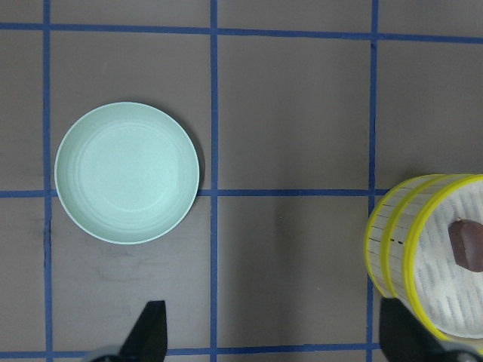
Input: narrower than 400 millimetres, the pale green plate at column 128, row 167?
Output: yes
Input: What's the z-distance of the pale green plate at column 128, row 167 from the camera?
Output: approximately 51.6 centimetres
